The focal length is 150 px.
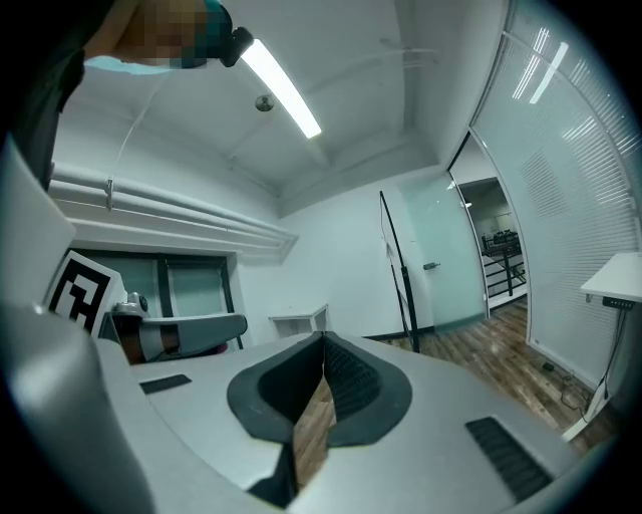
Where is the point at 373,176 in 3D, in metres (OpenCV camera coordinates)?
(0.894, -1.406, 2.388)

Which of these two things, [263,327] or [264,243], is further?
[264,243]

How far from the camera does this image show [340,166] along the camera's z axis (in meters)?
2.622

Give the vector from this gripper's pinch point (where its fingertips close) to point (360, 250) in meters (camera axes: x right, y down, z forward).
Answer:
(0.614, -0.154, 2.252)

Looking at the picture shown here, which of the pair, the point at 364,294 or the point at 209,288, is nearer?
the point at 209,288

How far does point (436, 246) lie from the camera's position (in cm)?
187.9

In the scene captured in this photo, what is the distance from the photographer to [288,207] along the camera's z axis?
3049 mm

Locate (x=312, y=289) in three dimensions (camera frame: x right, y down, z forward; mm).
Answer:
(-176, 584, 2654)

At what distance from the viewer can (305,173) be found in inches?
115.25

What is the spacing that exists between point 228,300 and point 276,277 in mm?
954

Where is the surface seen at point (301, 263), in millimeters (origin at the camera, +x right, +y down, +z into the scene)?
(-385, 124, 2760)

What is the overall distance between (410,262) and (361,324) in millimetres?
1243

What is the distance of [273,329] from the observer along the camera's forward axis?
2292 mm

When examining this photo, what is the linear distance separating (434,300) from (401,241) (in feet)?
3.301

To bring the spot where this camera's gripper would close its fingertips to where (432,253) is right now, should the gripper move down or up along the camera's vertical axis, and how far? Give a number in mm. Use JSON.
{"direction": "up", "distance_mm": 101}

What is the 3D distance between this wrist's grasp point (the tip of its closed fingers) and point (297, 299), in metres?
2.794

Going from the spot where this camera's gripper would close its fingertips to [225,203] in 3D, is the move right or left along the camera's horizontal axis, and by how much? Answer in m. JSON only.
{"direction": "left", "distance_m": 1.434}

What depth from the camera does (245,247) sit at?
2222 mm

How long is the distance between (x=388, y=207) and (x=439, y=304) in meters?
1.659

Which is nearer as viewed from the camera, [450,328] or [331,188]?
[450,328]

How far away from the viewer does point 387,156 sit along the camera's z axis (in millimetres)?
2292

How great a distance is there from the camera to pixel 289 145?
86.19 inches

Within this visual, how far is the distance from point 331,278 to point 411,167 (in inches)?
92.23

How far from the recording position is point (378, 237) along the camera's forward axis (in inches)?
88.72

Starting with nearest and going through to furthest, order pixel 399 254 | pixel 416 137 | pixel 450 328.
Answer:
pixel 399 254, pixel 450 328, pixel 416 137

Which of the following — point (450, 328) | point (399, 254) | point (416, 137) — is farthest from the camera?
point (416, 137)

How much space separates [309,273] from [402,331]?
5.960 feet
